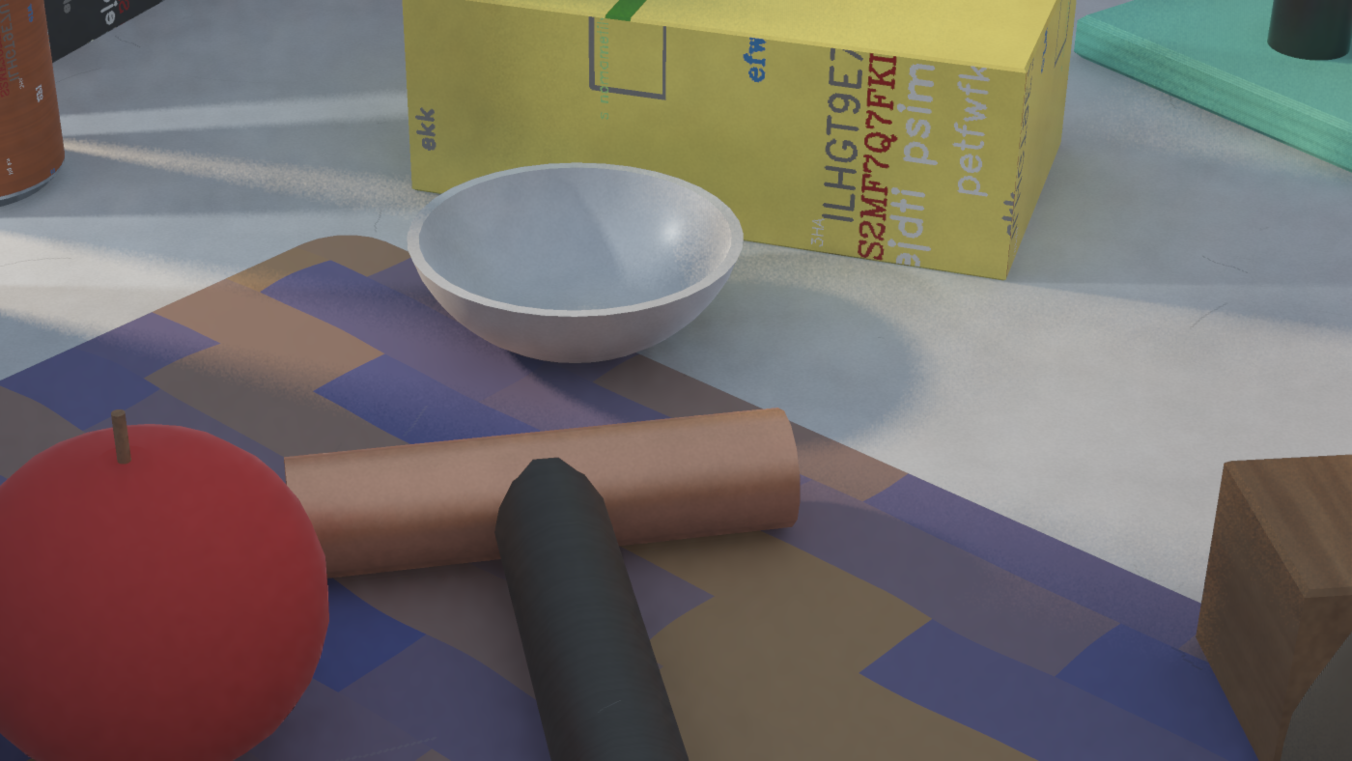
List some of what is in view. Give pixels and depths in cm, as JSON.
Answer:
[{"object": "bowl", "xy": [575, 258], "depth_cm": 60.7}]

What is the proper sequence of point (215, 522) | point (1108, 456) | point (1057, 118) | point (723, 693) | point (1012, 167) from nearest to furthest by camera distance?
point (215, 522) < point (723, 693) < point (1108, 456) < point (1012, 167) < point (1057, 118)

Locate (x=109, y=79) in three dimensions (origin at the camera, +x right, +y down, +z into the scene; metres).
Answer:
(-0.182, -0.096, 0.724)

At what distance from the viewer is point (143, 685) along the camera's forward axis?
396mm

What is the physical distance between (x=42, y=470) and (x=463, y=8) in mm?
248

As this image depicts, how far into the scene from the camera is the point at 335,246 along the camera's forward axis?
0.62 metres

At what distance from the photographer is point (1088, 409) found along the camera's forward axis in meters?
0.56

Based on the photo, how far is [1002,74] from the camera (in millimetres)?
584

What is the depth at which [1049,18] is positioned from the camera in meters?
0.61

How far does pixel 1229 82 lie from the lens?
2.296 ft

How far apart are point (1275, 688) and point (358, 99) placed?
0.38m

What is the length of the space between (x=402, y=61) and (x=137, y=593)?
0.37m

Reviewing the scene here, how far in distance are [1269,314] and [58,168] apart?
0.34 meters

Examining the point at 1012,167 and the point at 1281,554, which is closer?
the point at 1281,554

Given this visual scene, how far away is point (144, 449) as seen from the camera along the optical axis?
1.362 feet

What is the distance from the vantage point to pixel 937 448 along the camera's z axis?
0.54 meters

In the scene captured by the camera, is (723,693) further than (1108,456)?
No

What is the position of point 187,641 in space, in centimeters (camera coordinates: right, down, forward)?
(-8.6, 4.6, 39.7)
